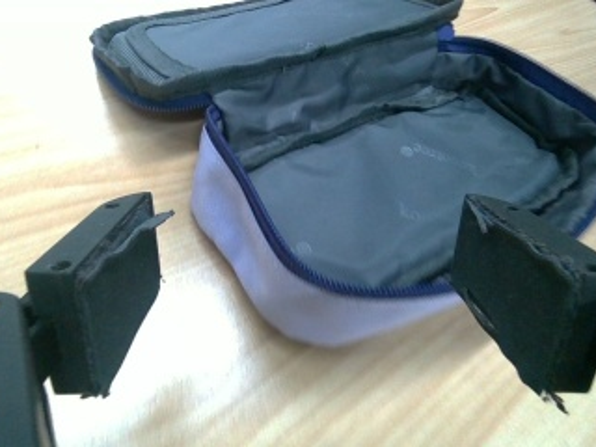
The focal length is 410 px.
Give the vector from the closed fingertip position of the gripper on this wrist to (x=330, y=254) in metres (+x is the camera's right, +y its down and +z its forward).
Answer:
(0.008, 0.011, 0.060)

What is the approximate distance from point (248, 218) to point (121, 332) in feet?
0.231

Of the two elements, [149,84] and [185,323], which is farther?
[149,84]

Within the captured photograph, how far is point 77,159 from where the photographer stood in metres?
0.184

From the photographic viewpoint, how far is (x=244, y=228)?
14.7 centimetres

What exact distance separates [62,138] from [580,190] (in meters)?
0.258

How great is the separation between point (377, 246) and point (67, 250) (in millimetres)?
132

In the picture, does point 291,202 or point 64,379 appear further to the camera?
point 291,202

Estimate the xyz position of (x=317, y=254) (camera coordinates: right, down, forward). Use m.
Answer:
(0.008, 0.013, 0.170)

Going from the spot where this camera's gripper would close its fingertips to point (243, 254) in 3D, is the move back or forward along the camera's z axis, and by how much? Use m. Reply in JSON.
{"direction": "forward", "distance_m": 0.042}

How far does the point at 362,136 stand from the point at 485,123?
86mm

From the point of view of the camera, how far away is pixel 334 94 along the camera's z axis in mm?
227

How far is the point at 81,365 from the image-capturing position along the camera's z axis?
6.9 cm

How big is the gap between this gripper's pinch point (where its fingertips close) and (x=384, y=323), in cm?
5.1

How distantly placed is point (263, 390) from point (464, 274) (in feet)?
0.279

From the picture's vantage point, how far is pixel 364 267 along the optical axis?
17.1 centimetres

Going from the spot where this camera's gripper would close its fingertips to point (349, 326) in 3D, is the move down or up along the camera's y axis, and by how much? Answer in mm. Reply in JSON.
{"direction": "down", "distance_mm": 33}

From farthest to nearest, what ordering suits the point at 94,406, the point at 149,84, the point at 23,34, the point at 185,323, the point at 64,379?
the point at 23,34 → the point at 149,84 → the point at 185,323 → the point at 94,406 → the point at 64,379

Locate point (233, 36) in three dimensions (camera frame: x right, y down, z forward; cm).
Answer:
(-3.6, -10.4, 22.3)

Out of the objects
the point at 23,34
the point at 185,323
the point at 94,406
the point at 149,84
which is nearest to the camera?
the point at 94,406

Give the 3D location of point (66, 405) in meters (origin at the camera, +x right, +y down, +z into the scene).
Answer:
(-0.076, 0.059, 0.128)

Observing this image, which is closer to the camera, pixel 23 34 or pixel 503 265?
pixel 503 265

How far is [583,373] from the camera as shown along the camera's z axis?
72 millimetres

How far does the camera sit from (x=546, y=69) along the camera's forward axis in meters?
0.238

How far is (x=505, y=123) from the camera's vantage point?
25.6 cm

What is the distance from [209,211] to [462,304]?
0.120 metres

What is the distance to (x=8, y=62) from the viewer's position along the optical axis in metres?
0.209
